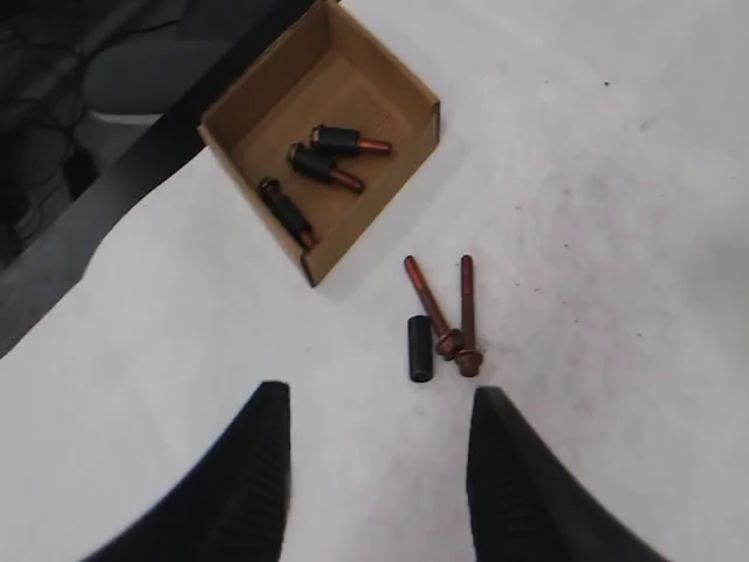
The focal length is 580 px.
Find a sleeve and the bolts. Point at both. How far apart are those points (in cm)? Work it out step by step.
Sleeve: pixel (419, 348), depth ≈ 38.6 cm
Bolts: pixel (468, 310), depth ≈ 39.4 cm
Difference across the image ≈ 4.2 cm
Depth difference = 39.4 − 38.6 = 0.8 cm
Distance = √(difference across the image² + depth difference²) = √(4.2² + 0.8²) = 4.3 cm
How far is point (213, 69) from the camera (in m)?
0.546
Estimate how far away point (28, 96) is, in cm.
153.9
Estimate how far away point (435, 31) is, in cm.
52.3
